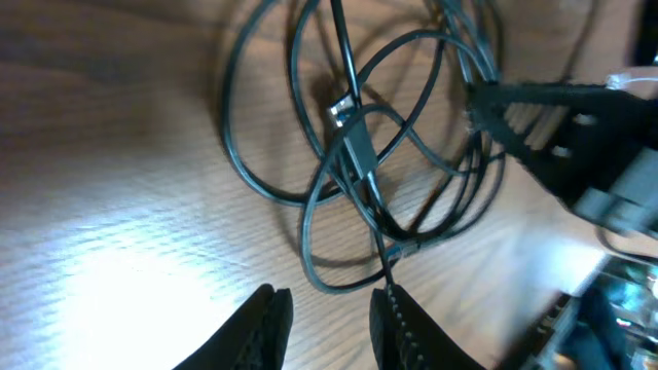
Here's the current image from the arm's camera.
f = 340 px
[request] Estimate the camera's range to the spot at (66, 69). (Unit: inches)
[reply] 3.9
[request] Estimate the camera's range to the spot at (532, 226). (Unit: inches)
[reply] 15.6
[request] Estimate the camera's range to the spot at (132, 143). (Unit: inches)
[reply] 4.5
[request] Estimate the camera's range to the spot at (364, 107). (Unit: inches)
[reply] 6.6
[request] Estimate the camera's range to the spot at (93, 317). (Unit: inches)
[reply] 4.7
